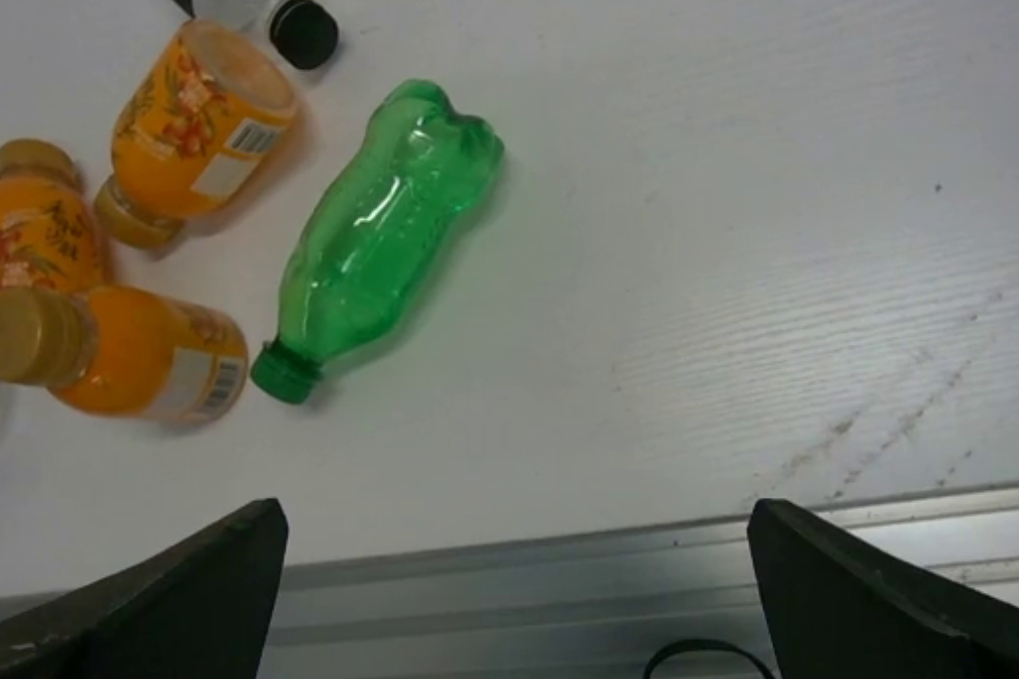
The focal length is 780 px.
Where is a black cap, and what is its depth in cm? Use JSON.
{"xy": [304, 30], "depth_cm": 38.0}
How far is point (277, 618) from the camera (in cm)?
39.8
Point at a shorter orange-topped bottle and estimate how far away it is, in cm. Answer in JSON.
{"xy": [120, 352], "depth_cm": 33.5}
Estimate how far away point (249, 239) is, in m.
0.414
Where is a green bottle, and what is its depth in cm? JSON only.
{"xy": [428, 159], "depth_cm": 33.6}
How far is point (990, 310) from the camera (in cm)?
30.6
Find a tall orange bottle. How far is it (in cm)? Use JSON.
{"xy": [30, 223], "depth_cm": 39.1}
